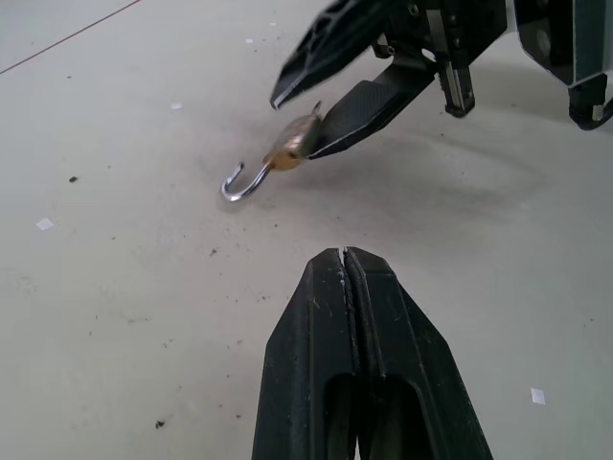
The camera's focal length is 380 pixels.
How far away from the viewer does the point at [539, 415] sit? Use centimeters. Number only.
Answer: 12.1
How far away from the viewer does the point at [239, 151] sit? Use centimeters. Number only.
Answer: 18.8
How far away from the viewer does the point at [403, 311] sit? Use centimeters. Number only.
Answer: 6.9
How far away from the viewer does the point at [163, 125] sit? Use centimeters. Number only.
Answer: 19.6
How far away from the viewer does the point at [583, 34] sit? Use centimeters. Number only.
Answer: 12.3
